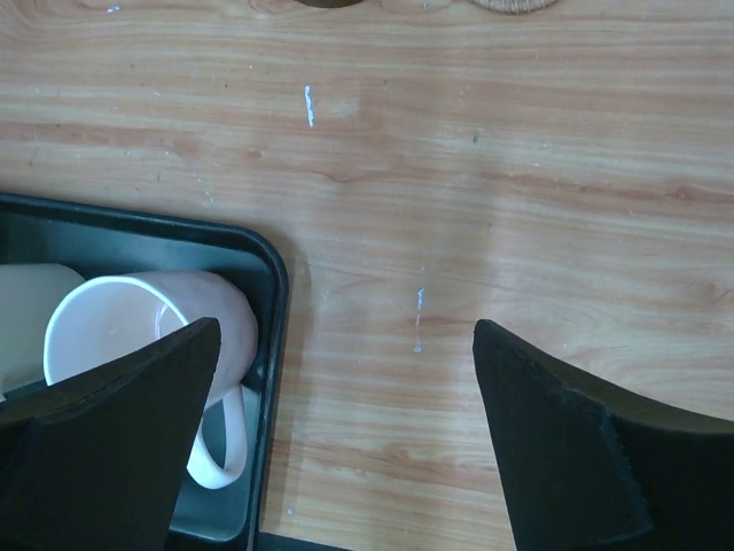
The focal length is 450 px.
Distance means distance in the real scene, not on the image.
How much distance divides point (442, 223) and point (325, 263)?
0.079m

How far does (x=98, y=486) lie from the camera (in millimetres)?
82

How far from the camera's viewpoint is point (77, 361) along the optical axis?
0.786 ft

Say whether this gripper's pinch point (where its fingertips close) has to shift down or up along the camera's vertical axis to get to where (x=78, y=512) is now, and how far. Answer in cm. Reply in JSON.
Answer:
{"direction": "down", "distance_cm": 2.2}

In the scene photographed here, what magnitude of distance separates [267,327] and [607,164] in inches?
9.20

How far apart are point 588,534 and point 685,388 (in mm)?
243

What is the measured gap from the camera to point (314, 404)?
299mm

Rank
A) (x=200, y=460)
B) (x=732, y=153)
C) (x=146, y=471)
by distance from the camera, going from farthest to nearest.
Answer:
(x=732, y=153) > (x=200, y=460) > (x=146, y=471)

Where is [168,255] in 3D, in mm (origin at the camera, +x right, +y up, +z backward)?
(-135, 12, -307)

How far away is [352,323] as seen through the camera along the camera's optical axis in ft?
0.957

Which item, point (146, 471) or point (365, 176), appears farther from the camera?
point (365, 176)

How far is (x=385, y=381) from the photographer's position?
0.291 m

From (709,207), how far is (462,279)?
14.7cm

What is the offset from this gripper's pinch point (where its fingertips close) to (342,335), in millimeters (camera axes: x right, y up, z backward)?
(-8, -22, -144)

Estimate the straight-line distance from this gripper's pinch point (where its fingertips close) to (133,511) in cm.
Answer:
7.6

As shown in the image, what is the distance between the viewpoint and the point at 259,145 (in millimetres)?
294

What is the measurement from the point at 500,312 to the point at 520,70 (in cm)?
14.7

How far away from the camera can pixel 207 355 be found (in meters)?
0.139

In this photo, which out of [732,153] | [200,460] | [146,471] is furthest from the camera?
[732,153]

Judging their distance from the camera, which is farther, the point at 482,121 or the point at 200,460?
the point at 482,121

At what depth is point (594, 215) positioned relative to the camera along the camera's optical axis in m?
0.265

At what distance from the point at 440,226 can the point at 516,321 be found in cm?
7.5

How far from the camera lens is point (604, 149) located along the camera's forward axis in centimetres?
26.2

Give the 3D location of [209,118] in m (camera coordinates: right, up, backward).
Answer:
(-0.104, 0.103, -0.298)

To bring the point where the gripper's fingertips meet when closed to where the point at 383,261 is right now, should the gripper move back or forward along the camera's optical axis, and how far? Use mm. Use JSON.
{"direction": "forward", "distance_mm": 137}

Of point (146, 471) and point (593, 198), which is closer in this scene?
point (146, 471)

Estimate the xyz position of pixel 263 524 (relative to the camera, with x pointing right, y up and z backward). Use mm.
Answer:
(-70, -175, -308)
